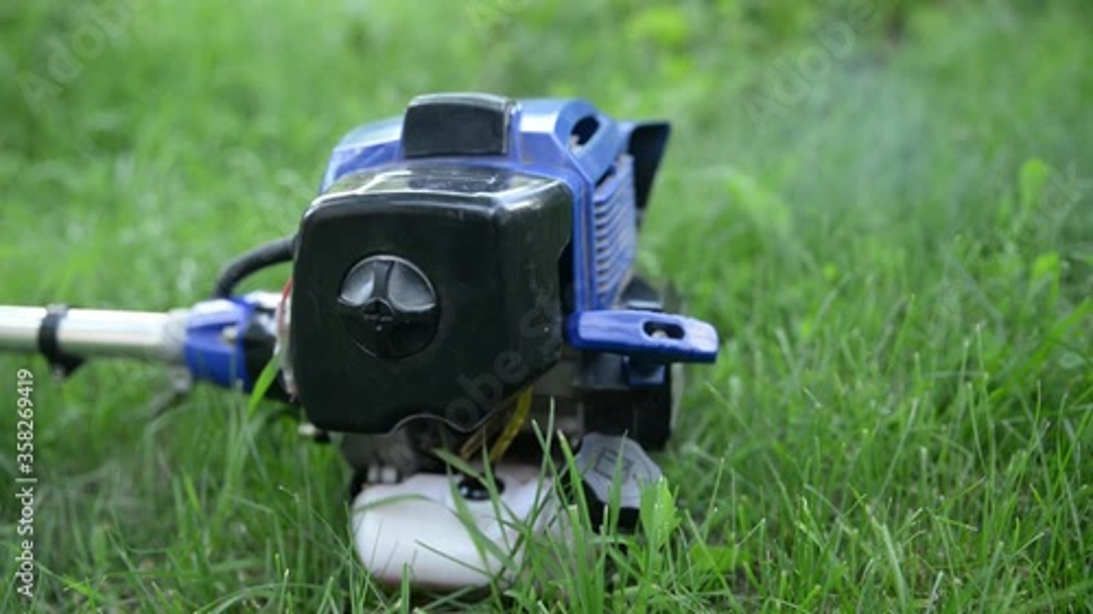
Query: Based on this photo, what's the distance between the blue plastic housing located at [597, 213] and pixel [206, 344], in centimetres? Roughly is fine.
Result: 23 cm
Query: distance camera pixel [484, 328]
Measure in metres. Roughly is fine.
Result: 0.80 m
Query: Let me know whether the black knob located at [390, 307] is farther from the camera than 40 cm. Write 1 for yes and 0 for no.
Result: 1
